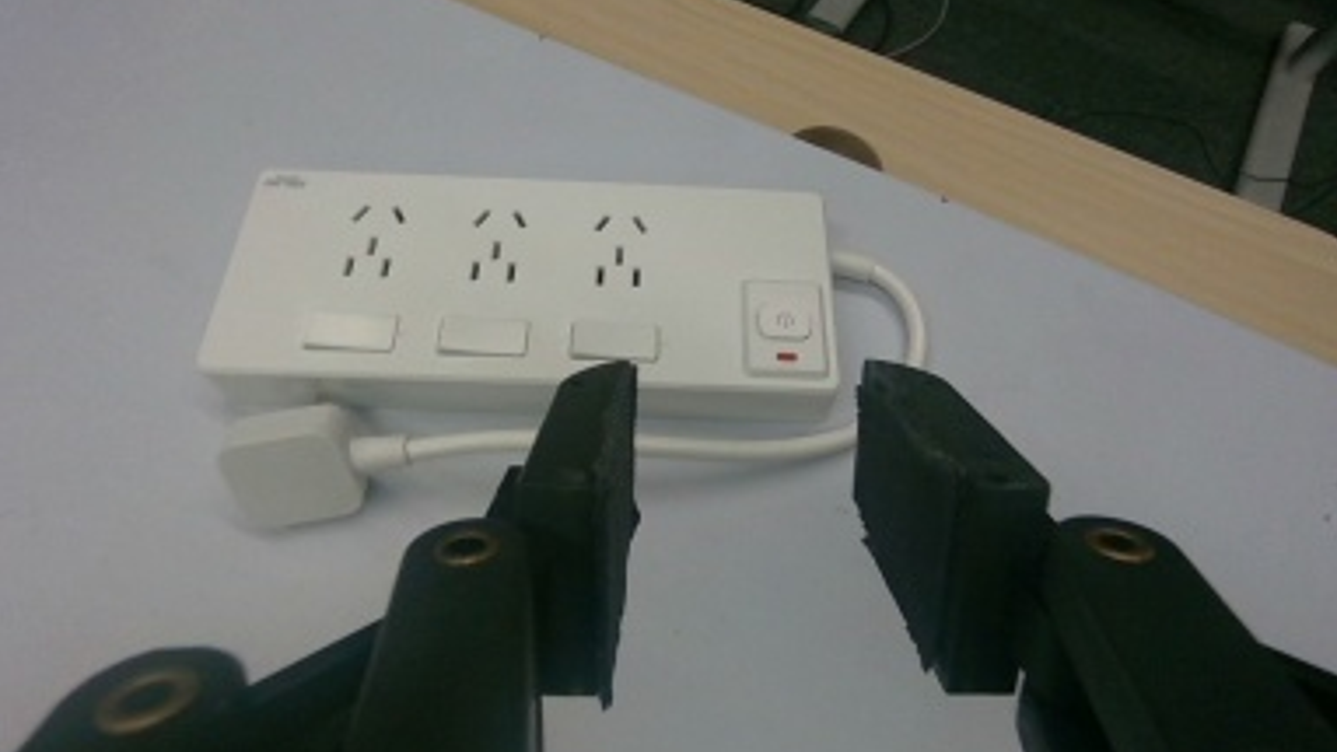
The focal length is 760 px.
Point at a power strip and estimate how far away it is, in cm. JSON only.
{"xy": [428, 292], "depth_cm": 26.3}
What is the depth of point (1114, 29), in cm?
126.2
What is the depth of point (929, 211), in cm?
32.0
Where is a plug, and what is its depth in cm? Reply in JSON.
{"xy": [292, 473], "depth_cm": 23.1}
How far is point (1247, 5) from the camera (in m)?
1.31
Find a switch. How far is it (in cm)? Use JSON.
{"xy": [474, 334], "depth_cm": 25.6}
